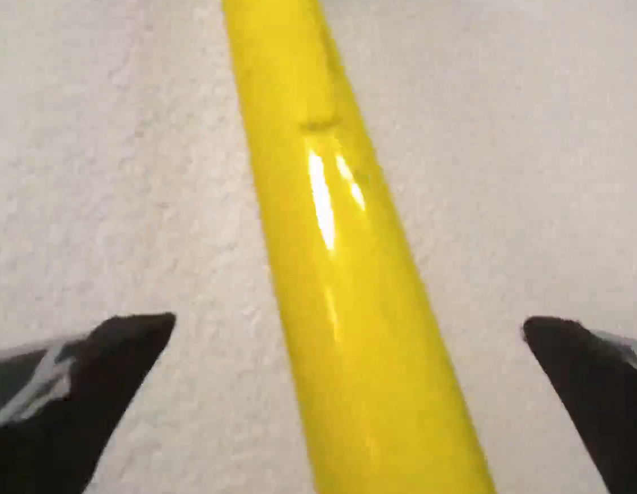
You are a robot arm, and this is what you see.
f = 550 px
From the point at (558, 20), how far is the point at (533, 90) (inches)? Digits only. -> 3.3
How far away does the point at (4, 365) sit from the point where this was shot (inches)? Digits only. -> 3.2
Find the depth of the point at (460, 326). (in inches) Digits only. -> 9.1
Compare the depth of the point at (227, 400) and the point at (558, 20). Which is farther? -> point at (558, 20)
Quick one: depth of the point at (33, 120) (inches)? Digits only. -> 7.4
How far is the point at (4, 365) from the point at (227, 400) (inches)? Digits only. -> 4.3
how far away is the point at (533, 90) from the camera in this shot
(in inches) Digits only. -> 12.2
